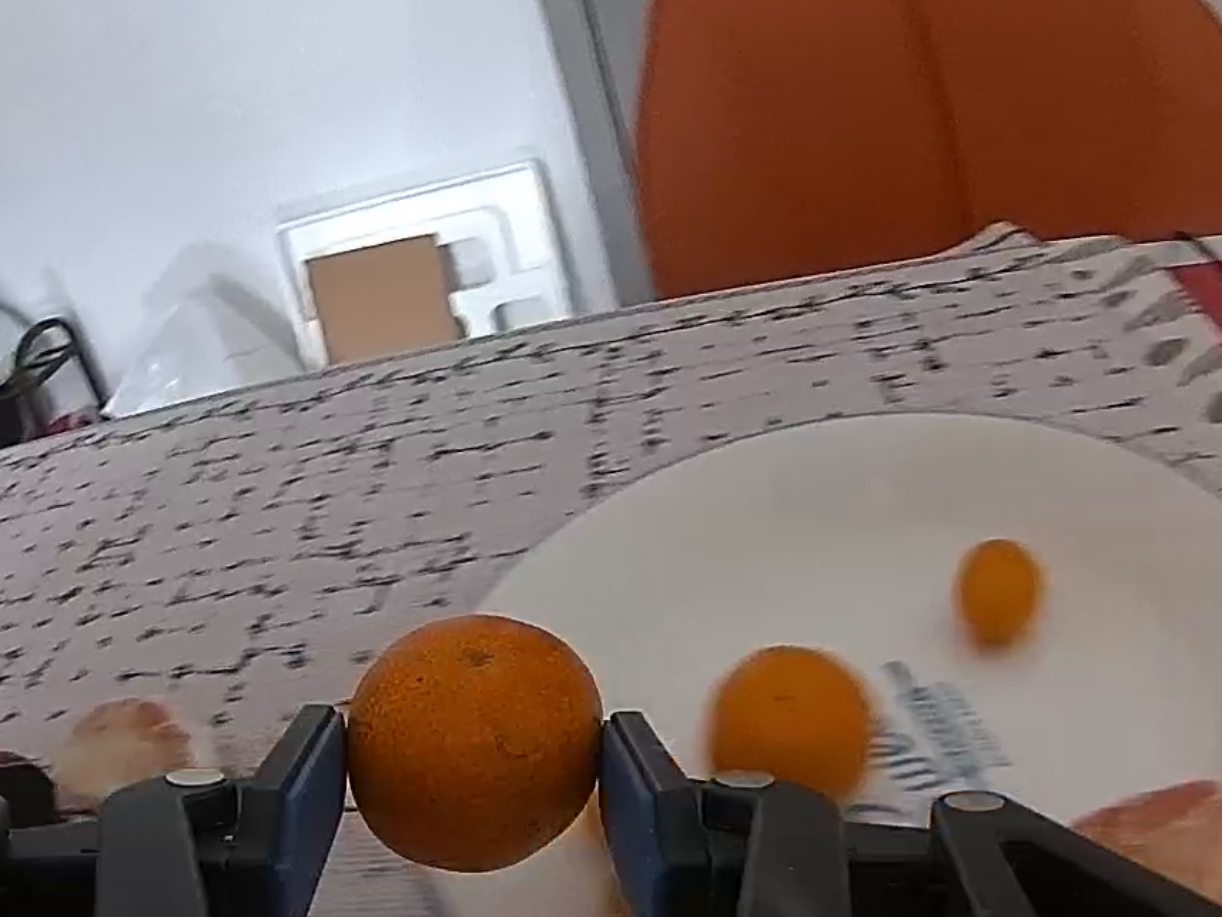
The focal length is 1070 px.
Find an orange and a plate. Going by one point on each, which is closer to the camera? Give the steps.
Orange: pixel (475, 722), depth ~ 12.6 cm
Plate: pixel (1172, 658), depth ~ 21.0 cm
Compare the depths: 12.6 < 21.0
Closer to the camera: orange
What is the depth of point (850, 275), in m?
0.473
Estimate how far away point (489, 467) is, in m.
0.408
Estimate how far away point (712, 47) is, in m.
0.650
